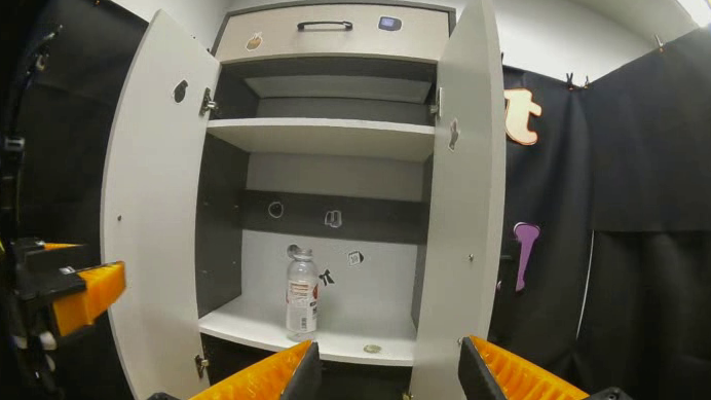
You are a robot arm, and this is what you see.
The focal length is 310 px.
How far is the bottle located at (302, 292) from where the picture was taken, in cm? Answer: 50.9 cm
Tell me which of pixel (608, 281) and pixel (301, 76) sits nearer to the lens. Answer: Pixel (301, 76)
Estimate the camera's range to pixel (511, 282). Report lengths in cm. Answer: 95.3 cm
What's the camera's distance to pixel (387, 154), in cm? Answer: 65.8 cm
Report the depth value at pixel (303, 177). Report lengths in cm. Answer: 72.5 cm
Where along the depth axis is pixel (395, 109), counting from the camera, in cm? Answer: 74.2 cm
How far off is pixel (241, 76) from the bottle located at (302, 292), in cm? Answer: 54.5 cm
